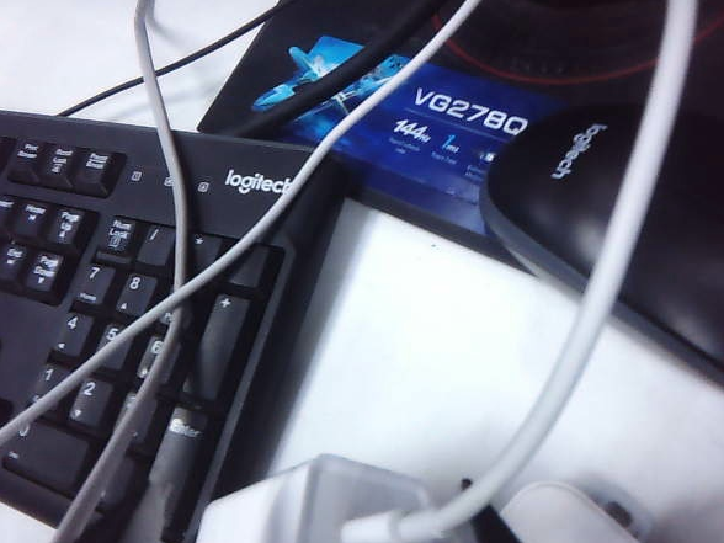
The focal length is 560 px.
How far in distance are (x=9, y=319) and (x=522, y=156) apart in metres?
0.194

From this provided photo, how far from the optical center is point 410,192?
0.204m

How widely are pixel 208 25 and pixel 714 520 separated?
0.976 ft

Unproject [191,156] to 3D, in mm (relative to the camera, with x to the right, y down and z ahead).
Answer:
(-66, -44, 217)

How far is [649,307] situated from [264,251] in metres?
0.117

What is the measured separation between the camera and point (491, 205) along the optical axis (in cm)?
16.8

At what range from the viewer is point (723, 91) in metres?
0.186

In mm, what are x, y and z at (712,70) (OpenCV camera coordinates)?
(118, -68, 190)

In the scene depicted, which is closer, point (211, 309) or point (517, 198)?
point (517, 198)

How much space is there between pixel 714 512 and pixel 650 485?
0.016 meters

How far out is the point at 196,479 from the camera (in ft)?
0.556

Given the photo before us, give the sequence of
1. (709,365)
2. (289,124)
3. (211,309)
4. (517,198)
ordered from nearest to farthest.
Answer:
1. (709,365)
2. (517,198)
3. (211,309)
4. (289,124)

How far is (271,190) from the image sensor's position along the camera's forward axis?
0.654ft

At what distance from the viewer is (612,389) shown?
0.545ft

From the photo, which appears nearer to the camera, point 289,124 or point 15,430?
point 15,430

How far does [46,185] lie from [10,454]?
0.107m

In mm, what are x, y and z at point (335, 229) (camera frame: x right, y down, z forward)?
(-10, -16, 216)

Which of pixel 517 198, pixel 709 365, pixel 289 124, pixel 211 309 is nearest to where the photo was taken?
pixel 709 365

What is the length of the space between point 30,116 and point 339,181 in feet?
0.504

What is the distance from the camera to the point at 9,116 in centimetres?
25.5

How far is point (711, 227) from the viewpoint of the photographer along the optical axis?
14.3 centimetres

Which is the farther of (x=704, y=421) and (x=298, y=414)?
(x=298, y=414)

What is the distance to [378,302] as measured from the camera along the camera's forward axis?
0.198 m
